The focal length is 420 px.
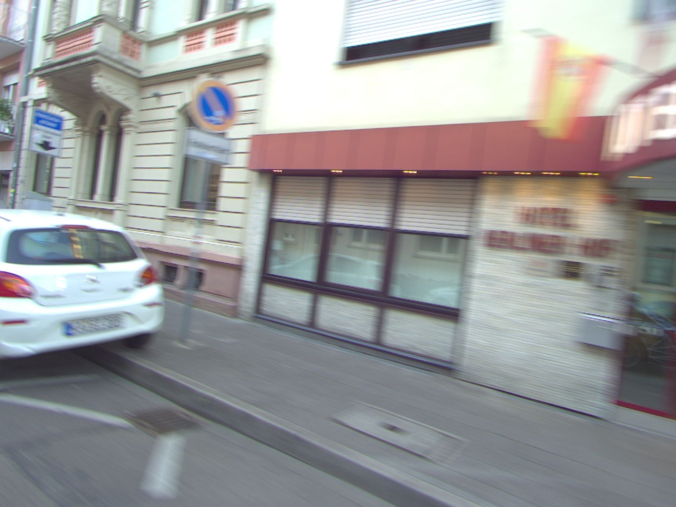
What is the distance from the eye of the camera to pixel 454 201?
5472 millimetres

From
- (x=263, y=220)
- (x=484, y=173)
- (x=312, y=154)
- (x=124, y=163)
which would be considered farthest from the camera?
(x=124, y=163)

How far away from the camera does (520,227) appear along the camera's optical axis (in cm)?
487

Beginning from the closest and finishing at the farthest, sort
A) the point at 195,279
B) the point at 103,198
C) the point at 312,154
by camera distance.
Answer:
the point at 312,154, the point at 195,279, the point at 103,198

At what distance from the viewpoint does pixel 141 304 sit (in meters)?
4.56

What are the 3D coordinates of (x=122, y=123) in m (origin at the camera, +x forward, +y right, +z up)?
(9.86, -4.86, 2.83)

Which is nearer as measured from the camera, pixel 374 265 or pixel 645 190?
pixel 645 190

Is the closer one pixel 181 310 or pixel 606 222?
pixel 606 222

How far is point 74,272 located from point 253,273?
135 inches

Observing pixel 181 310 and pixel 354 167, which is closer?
pixel 354 167

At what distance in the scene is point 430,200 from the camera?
18.6ft

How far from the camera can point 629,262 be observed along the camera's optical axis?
425 cm

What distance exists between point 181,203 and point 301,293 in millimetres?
3978

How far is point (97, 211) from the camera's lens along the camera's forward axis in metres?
10.7

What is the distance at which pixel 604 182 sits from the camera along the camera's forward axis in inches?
174

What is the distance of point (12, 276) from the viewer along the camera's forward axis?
3785mm

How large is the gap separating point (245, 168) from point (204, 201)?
4.89 feet

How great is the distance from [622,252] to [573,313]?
2.64 feet

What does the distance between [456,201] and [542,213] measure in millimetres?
1098

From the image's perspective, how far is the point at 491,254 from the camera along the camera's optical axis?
5.04 meters

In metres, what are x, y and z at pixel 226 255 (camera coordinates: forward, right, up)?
(7.68, -2.01, -0.04)

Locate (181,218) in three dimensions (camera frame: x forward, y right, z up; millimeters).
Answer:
(8786, -3183, 683)

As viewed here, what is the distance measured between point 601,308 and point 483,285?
50.7 inches
